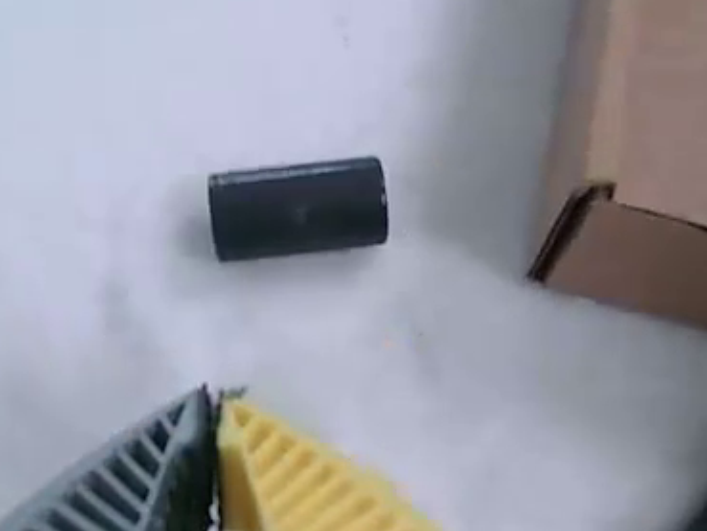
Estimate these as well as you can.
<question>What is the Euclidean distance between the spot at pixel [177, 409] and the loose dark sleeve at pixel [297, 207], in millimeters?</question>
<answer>59 millimeters.</answer>
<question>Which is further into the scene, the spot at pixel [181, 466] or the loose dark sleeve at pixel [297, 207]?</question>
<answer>The loose dark sleeve at pixel [297, 207].</answer>
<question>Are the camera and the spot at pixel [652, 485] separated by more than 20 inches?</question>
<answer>No.</answer>
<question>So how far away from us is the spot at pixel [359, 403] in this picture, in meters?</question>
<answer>0.174 meters.</answer>
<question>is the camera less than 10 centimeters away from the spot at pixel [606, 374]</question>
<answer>No.</answer>
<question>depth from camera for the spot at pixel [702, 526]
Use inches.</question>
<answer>6.5 inches.</answer>
